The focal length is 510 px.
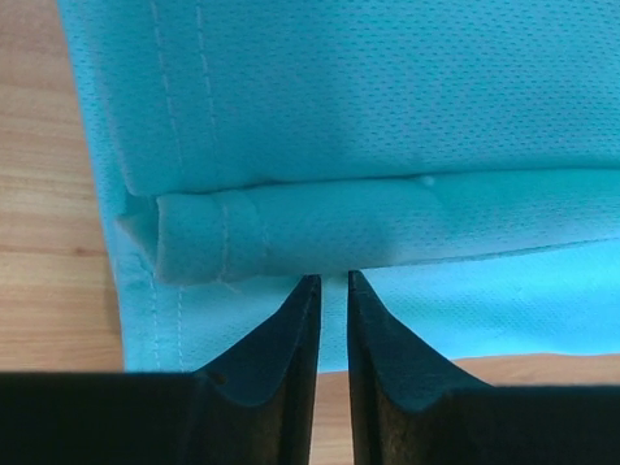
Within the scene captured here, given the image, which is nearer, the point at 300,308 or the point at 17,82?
the point at 17,82

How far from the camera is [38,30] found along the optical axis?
84 mm

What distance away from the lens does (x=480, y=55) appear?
97mm

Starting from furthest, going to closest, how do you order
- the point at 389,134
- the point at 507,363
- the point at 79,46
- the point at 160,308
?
1. the point at 507,363
2. the point at 160,308
3. the point at 389,134
4. the point at 79,46

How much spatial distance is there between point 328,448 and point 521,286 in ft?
0.551

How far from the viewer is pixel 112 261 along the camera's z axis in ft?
0.424

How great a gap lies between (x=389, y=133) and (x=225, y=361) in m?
0.058

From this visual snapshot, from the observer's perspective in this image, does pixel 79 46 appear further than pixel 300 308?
No

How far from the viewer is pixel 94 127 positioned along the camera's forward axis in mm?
100

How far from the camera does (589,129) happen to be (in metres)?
0.113

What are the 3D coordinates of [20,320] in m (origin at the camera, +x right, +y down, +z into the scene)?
(-0.083, 0.025, 0.150)

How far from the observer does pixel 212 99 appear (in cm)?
9.9

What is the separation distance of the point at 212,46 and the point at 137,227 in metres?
0.046

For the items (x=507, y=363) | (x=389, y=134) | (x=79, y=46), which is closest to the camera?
(x=79, y=46)

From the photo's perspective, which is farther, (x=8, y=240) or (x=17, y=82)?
(x=8, y=240)

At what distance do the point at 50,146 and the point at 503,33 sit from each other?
9.2 cm

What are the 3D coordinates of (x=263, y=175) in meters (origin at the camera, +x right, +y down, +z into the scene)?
(-0.011, -0.013, 0.116)

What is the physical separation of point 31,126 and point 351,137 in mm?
63

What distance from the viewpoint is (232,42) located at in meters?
0.091

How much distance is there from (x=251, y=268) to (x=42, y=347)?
0.282 feet

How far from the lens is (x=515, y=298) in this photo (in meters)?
0.170

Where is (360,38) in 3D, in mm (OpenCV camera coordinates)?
(9, -36, 93)

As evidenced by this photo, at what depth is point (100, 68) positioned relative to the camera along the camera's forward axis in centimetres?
9.0
